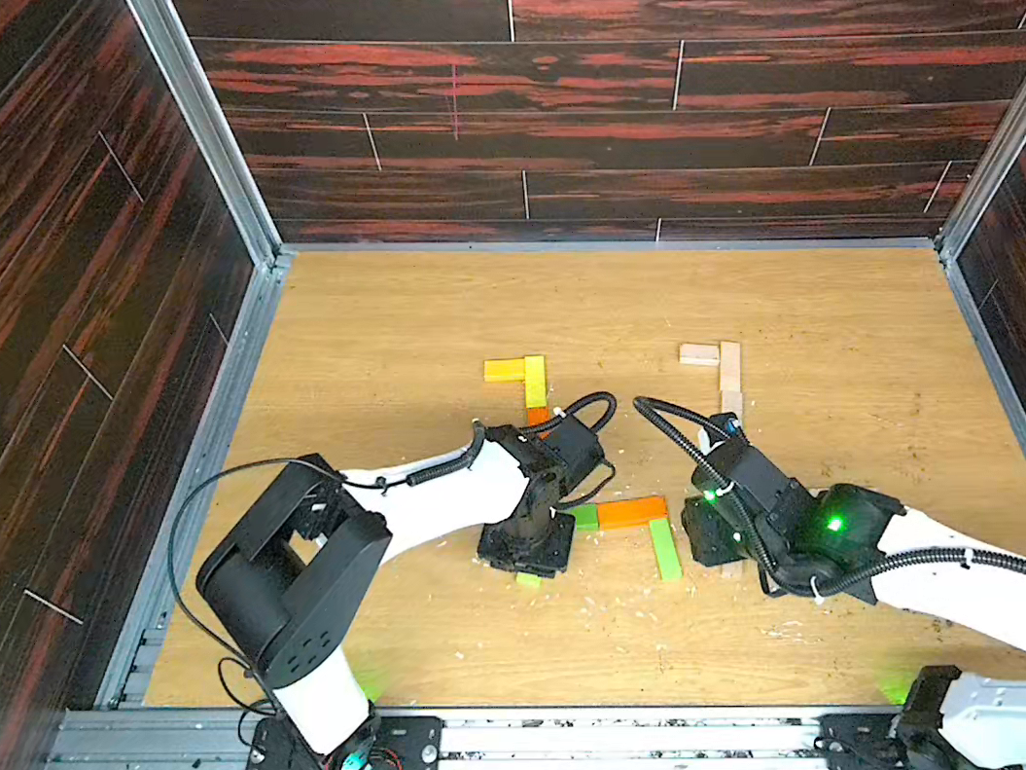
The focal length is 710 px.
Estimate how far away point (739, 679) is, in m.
0.803
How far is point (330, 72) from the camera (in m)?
0.986
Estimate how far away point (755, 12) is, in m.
0.907
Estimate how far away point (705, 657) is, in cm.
81.3
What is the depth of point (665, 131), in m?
1.057
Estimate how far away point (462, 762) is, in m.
0.758
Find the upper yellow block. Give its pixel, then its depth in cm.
(534, 397), 101.8 cm
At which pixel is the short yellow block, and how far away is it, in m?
(496, 372), 1.040 m
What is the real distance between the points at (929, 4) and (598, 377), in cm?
66.2
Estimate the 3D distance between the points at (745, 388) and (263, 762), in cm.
73.7
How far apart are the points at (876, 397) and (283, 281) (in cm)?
96.6
